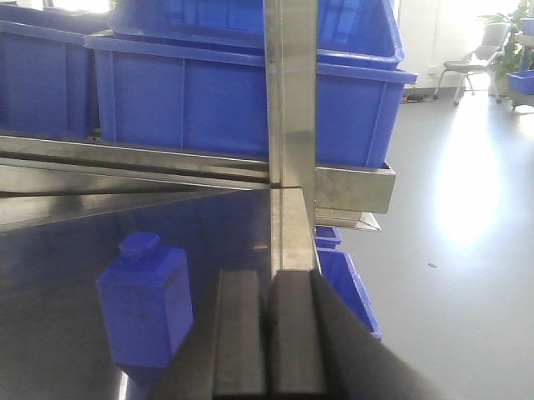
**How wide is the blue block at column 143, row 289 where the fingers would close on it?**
5.2 cm

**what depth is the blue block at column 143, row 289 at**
25.6 cm

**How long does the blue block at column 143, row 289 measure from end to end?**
8.9 cm

